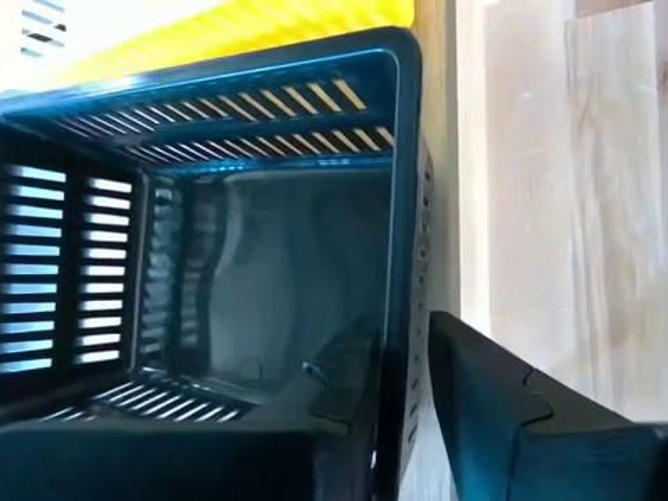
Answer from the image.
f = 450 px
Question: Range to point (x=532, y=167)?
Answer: Measured from the camera, point (x=532, y=167) is 25.5 cm away.

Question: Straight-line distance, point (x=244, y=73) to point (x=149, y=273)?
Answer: The segment joining point (x=244, y=73) and point (x=149, y=273) has a length of 11.5 cm.

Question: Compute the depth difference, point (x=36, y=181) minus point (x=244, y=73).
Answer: Taking point (x=244, y=73) as the reference, point (x=36, y=181) is farther away by 5.9 cm.

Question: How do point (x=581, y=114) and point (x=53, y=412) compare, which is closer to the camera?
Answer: Checking point (x=581, y=114) against point (x=53, y=412), the one with less depth is point (x=53, y=412).

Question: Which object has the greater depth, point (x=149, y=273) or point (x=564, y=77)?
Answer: Of point (x=149, y=273) and point (x=564, y=77), the more distant from the viewpoint is point (x=564, y=77).

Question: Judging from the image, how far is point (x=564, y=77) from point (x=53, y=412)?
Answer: Taking depth into account, point (x=564, y=77) and point (x=53, y=412) are 29.4 cm apart.

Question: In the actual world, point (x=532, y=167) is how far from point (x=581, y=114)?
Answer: The actual distance between point (x=532, y=167) and point (x=581, y=114) is close to 3.9 cm.

